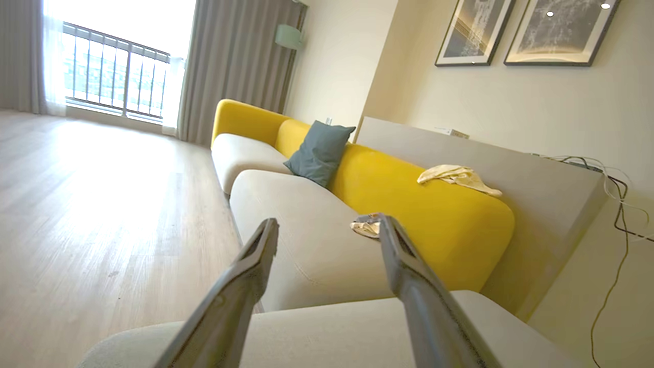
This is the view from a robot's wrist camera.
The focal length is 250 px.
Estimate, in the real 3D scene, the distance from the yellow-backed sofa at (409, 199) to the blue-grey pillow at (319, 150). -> 2.2 feet.
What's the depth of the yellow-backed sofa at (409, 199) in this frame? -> 3.5 feet.
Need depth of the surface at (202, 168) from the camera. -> 7.4 feet.
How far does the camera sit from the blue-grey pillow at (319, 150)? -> 5.1 feet.
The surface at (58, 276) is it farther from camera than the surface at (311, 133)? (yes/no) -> No.
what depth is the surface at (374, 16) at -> 6.4 feet.
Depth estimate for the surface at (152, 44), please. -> 8.8 feet.
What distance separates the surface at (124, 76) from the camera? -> 8.8 feet.
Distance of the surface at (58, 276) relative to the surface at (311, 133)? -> 4.5 feet.
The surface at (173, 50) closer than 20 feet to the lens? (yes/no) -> Yes.
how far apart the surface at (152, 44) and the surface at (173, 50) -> 0.7 feet.
